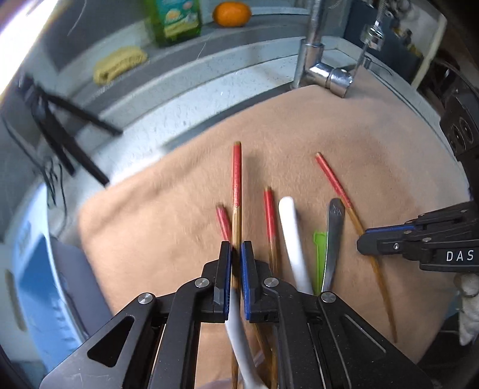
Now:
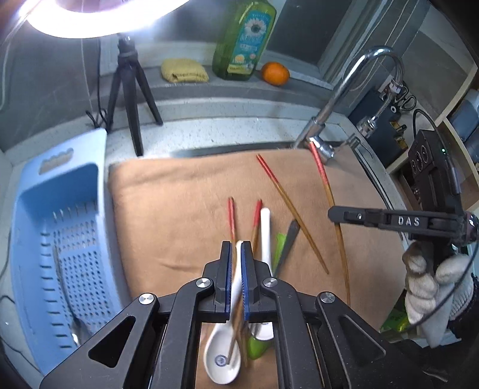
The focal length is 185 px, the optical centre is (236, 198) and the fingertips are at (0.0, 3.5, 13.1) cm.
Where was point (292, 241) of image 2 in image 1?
[339, 235]
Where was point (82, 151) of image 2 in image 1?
[35, 222]
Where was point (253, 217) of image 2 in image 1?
[265, 220]
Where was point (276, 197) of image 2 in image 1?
[294, 171]
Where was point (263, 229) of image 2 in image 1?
[286, 234]
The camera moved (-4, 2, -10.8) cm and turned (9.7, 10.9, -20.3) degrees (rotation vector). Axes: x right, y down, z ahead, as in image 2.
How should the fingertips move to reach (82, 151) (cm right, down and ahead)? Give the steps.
In image 1: (35, 222)
Lens distortion: too large to triangulate
Depth ≈ 17.5 cm
Right of the camera ≈ -20.3 cm
Down from the camera ≈ -6.3 cm
Offset = (right, down, depth) - fingertips = (-20.3, -6.3, 17.5) - (0.0, 3.5, 13.1) = (-20.3, -9.8, 4.4) cm
Between the fingers? no
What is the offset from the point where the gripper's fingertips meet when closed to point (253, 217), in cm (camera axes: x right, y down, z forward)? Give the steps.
In image 1: (265, 220)
Lens distortion: small
Without the rotation = (265, 220) rotated by (-9.7, -10.9, 20.3) degrees = (215, 255)
Shift in x = 215 - 253 = -38 px
Pixels from centre = 215 - 236 = -21 px
Depth = (focal length · move right - pixels from centre · move ahead) / shift = (185 · (-4) - (-21) · (-10.8)) / (-38) = (-740 - 226.8) / (-38) = -966.8 / (-38) = 25.4 cm
Right of the camera = (x - centre x) · depth / focal length = (253 - 236) · 25.4 / 185 = 2.3 cm
Down from the camera = (y - centre y) · depth / focal length = (217 - 198) · 25.4 / 185 = 2.6 cm
Offset = (right, down, depth) - fingertips = (2.3, 2.6, 25.4) - (0.0, 3.5, 13.1) = (2.3, -0.9, 12.3) cm
Between the fingers? no
